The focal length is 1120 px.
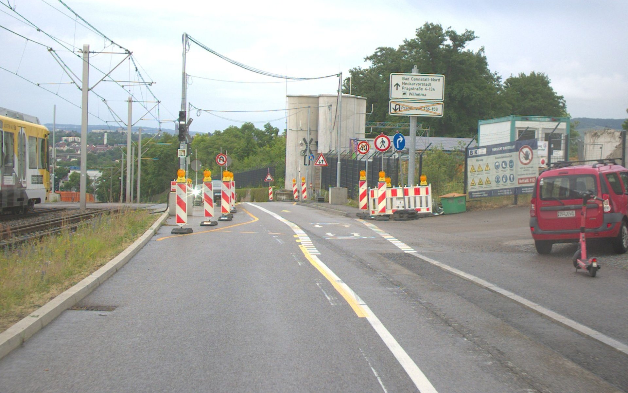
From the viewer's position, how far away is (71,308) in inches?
482

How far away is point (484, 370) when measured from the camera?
9.19 meters

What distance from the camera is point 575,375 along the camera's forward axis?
8.93m

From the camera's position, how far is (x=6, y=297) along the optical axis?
486 inches

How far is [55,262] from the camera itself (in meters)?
17.5

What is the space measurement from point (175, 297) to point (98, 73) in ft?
125

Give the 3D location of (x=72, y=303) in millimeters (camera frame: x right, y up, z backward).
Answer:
(-2693, -1231, -12588)

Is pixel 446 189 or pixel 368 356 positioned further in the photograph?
pixel 446 189

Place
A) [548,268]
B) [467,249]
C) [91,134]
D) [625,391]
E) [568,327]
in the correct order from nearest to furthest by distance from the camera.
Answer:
[625,391] < [568,327] < [548,268] < [467,249] < [91,134]

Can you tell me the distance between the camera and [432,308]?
1354cm

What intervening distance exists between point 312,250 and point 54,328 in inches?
501

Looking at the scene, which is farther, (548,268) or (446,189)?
(446,189)

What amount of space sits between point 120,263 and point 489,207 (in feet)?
70.0

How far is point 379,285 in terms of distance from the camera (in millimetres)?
16198

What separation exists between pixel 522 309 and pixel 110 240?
10590mm

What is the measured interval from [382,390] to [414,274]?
9.81 meters

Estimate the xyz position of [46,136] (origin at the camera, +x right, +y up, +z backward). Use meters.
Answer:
(-9.88, 2.07, -41.78)

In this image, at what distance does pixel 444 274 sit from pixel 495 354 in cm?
797

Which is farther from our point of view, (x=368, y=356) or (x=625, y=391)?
(x=368, y=356)

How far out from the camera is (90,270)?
17053 millimetres

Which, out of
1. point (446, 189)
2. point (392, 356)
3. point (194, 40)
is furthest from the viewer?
point (446, 189)

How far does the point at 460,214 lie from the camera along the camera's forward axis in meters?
38.2

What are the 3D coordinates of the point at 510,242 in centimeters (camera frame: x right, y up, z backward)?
(459, -115, -2590)
